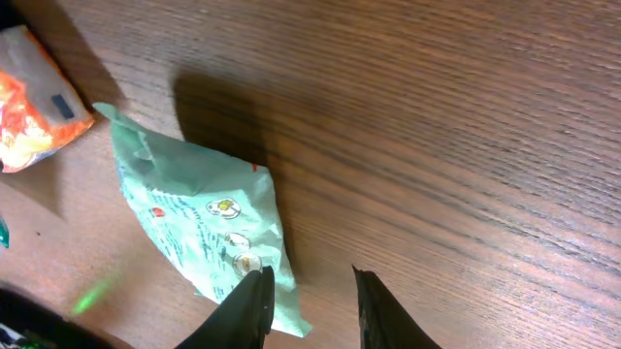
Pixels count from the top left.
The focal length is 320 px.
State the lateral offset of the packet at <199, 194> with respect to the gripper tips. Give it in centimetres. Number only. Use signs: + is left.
3.9
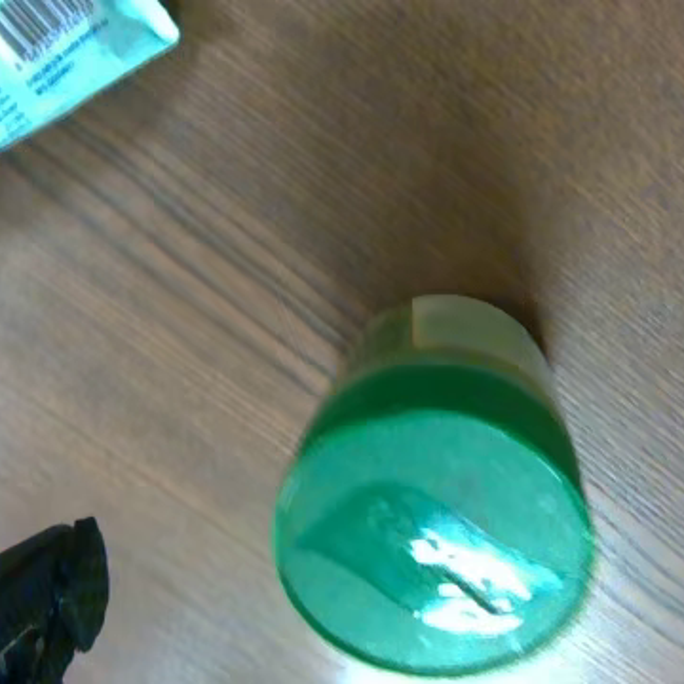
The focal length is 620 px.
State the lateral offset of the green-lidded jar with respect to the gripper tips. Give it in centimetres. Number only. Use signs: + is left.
-0.8
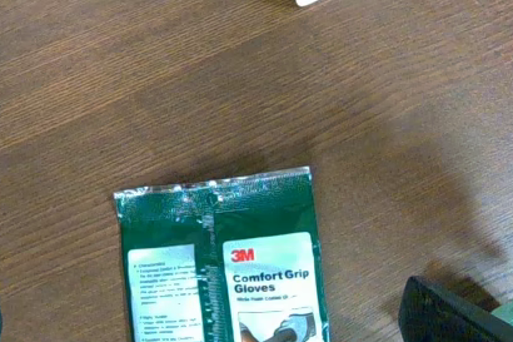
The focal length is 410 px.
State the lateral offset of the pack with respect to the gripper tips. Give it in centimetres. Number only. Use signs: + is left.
-1.4
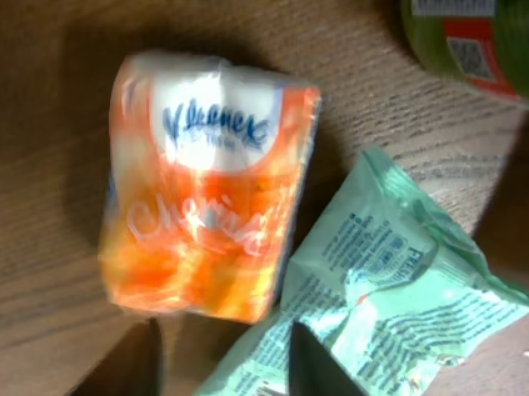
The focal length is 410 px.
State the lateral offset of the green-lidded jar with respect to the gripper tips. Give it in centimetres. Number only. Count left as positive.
-5.9
